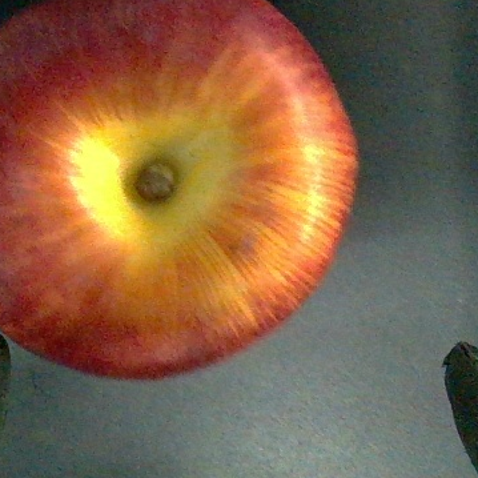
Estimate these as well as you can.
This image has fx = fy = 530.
Is the apple near (147, 160) less than 23 mm from where the fingers end? Return a boolean. -> false
